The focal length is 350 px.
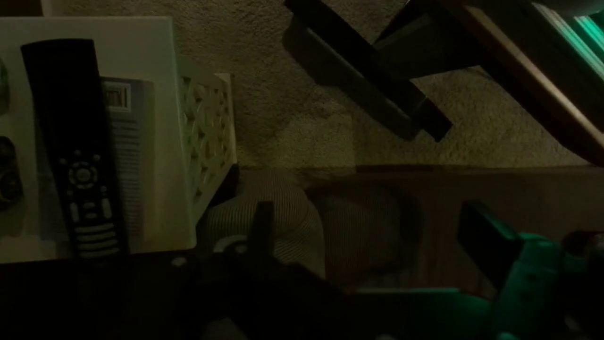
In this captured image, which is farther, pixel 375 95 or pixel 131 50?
pixel 375 95

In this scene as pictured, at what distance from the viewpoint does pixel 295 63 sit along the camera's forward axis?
108.1 centimetres

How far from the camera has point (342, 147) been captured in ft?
3.732

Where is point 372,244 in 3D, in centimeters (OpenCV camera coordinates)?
(15.8, 16.7, 79.3)

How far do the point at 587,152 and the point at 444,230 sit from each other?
35.4cm

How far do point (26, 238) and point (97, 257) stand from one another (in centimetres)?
11.9

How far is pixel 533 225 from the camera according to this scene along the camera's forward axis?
0.815 metres

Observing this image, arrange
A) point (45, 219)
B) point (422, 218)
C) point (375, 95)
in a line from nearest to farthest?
1. point (45, 219)
2. point (422, 218)
3. point (375, 95)

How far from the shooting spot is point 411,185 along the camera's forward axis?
0.811 meters

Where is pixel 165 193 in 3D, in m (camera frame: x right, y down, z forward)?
(-0.155, 0.024, 0.389)

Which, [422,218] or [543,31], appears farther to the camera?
[422,218]

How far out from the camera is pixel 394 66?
35.11 inches

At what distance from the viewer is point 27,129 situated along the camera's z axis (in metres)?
0.373

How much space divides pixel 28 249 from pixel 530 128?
136.9 cm

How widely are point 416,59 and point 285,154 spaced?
540mm

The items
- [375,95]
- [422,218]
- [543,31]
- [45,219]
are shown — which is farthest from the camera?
[375,95]

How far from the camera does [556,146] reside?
1210 mm

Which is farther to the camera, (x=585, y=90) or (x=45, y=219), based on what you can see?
(x=585, y=90)

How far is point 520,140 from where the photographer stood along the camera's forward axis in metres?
1.191

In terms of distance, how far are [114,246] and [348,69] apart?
91.1cm

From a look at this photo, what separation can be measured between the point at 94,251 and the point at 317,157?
0.845 meters

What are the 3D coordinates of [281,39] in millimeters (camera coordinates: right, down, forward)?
(-67, -407, 1065)

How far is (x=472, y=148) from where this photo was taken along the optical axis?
3.858 feet
